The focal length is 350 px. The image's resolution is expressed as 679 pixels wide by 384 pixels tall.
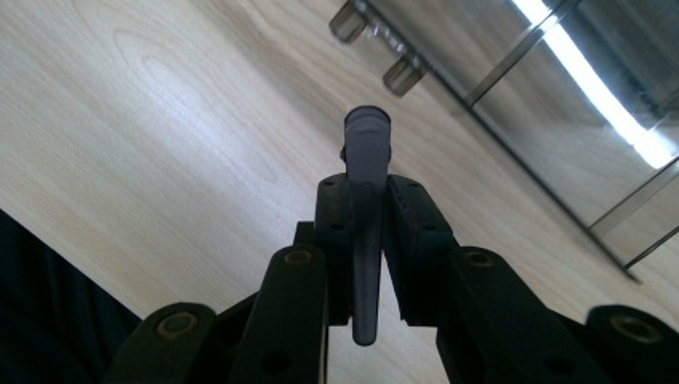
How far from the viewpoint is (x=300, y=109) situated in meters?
0.202

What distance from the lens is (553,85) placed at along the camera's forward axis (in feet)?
0.636

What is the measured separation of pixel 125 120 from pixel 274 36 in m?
0.104

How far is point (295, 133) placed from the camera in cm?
20.5

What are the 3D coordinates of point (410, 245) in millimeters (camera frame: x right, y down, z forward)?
(16, 12, 77)

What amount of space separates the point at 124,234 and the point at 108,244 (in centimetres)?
1.3

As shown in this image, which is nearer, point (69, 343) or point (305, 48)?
point (305, 48)

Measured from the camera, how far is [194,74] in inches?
7.94

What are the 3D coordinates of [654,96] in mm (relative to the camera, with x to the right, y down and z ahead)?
(175, -53, 192)

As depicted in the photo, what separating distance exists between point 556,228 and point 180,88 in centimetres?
23.9

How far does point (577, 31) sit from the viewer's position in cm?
18.8

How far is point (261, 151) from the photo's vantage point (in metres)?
0.208

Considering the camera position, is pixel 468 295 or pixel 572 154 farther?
pixel 572 154

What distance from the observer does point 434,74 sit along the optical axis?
19.6 cm

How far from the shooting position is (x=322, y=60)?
19.7 centimetres

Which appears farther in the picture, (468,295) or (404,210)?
(404,210)

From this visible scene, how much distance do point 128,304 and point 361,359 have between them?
16.0cm

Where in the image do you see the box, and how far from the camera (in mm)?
(562, 96), 195 mm
